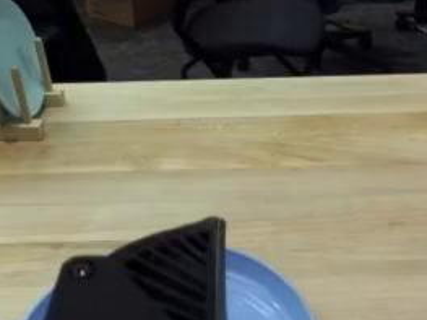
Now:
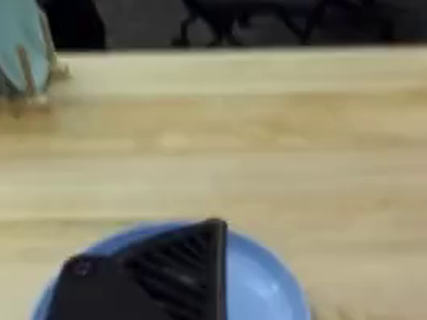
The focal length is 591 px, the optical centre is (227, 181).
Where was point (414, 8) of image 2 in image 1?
[411, 52]
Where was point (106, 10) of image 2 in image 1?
[107, 56]
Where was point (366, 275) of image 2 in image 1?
[376, 297]
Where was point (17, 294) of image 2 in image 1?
out of view
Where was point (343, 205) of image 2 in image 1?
[349, 225]
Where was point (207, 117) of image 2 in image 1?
[205, 140]
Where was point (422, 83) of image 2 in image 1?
out of view
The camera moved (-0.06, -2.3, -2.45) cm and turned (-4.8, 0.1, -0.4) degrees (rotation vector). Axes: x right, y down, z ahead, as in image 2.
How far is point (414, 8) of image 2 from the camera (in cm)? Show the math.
Match in image 1: (411, 52)
Lens distortion: small
Without the rotation = (411, 52) rotated by (4.8, -0.1, 0.4) degrees = (415, 0)
Shift in y = 0 - 8 = -8 px, too small to triangulate
Depth ~ 258.9 cm
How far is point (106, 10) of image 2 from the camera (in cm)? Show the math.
Match in image 1: (107, 56)
Lens distortion: small
Without the rotation = (107, 56) rotated by (4.8, -0.1, 0.4) degrees = (104, 2)
Shift in y = 2 - 10 = -8 px, too small to triangulate
Depth ~ 265.4 cm
